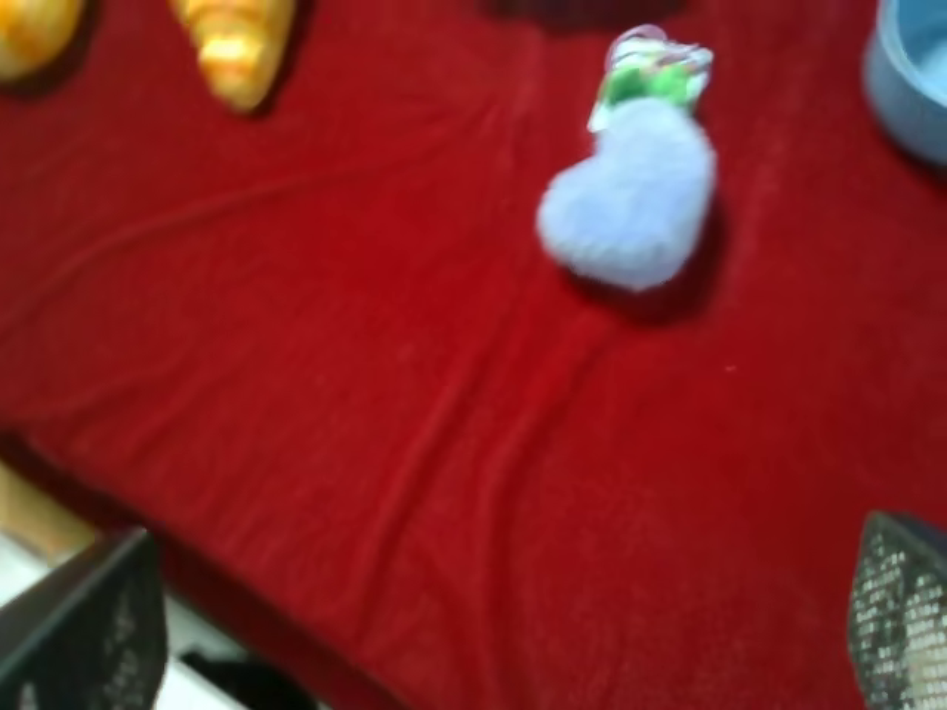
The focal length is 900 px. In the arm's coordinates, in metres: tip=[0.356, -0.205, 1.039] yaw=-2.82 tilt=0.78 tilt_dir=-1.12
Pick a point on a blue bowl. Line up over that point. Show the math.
Blue bowl: at (906, 62)
Where the gripper would land: (545, 676)
Gap right in the picture ≈ 0.176 m
Gap up in the picture ≈ 0.264 m
Picture right, in the arm's axes = (cos(yaw), sin(yaw)) = (cos(-2.82), sin(-2.82)) = (-0.949, -0.316)
Picture up, in the arm's axes = (-sin(yaw), cos(yaw)) = (0.316, -0.949)
Move = gap right × picture right + gap up × picture up = 0.176 × (-0.949, -0.316) + 0.264 × (0.316, -0.949) = (-0.084, -0.306) m
New position = tip + move = (0.356, -0.205) + (-0.084, -0.306) = (0.272, -0.511) m
Length of the move = √((-0.084)² + (-0.306)²) = 0.317 m
Lined up before the move (within 0.02 m)? 0.317 ≥ 0.02, so no
